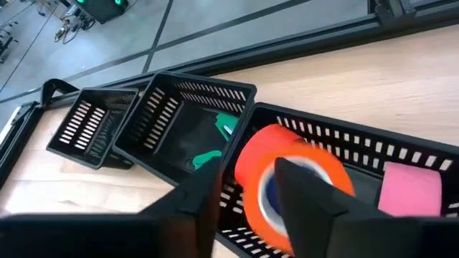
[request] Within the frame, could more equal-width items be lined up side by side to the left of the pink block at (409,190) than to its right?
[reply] Yes
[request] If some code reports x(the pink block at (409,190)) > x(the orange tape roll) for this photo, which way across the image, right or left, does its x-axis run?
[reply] Right
